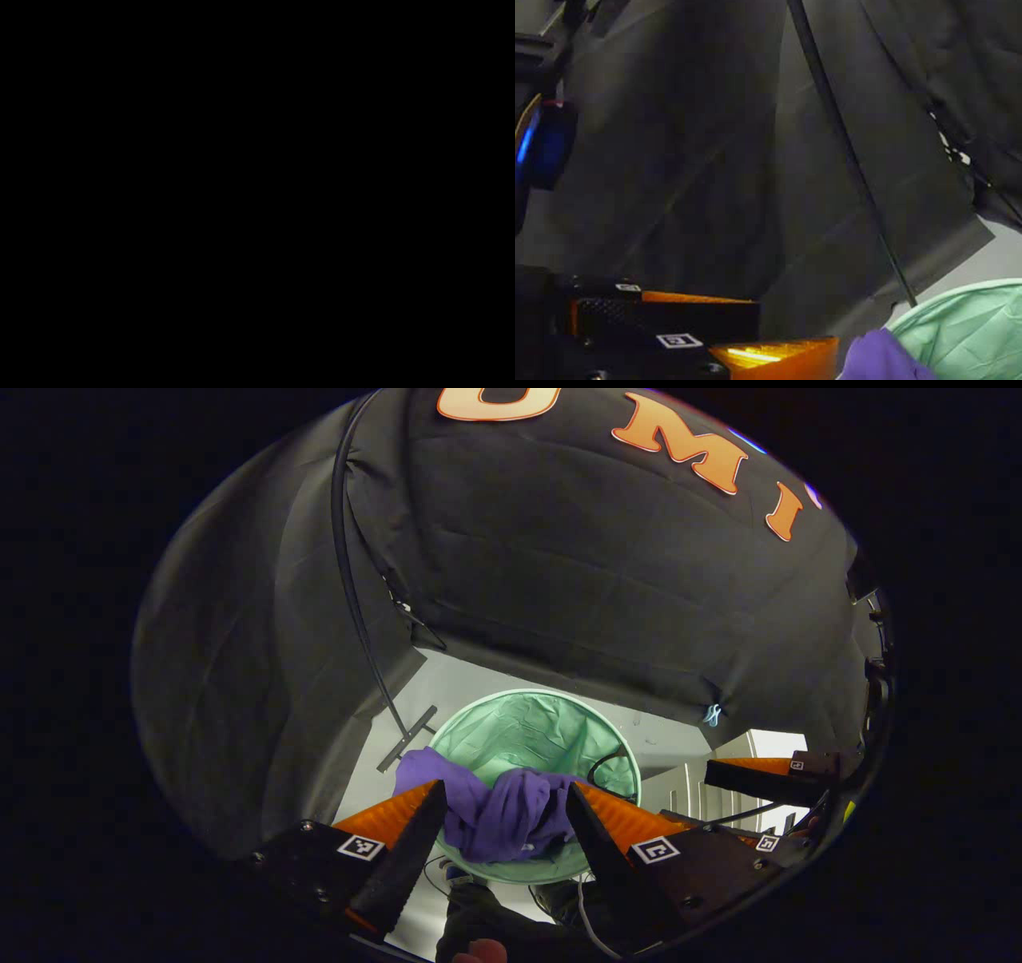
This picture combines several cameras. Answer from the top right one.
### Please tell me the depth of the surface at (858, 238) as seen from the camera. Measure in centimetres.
104.9 centimetres

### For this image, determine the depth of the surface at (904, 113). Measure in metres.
0.948 metres

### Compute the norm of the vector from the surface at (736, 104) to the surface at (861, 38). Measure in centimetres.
32.2 centimetres

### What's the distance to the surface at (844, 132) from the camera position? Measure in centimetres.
60.6 centimetres

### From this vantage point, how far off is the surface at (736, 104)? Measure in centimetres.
91.8 centimetres

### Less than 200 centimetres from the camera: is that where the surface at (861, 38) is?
yes

